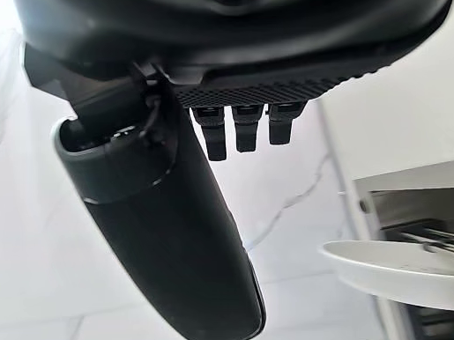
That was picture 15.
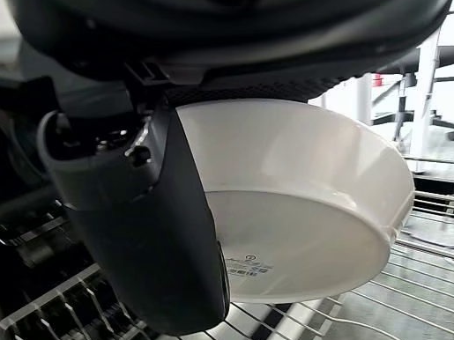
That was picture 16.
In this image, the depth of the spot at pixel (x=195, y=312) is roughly three inches.
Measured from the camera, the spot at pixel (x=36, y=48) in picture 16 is two inches away.
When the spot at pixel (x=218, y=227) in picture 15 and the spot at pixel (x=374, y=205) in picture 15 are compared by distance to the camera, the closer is the spot at pixel (x=218, y=227) in picture 15.
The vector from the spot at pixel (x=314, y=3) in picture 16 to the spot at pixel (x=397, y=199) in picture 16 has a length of four inches.
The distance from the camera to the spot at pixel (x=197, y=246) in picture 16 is three inches.
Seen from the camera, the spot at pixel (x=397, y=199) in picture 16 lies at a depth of five inches.
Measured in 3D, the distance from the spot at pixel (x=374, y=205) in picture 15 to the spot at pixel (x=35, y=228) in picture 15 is thirty inches.
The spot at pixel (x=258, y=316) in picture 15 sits three inches from the camera.
